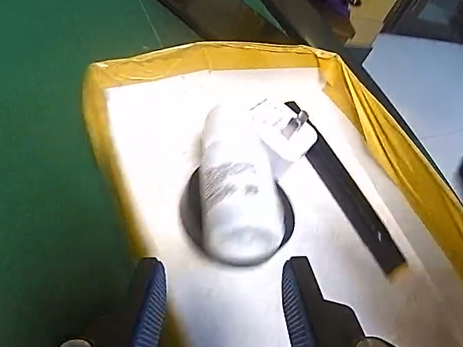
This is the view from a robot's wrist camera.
Question: In the photo, is the white bottle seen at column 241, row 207 right or left of the black strip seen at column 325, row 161?
Answer: Left

Question: Is the white bottle under 0.6 inches wide?
Answer: Nope

Question: i need to know: does the white bottle go farther from the camera or closer to the camera when it's moved to the black strip?
Answer: Farther

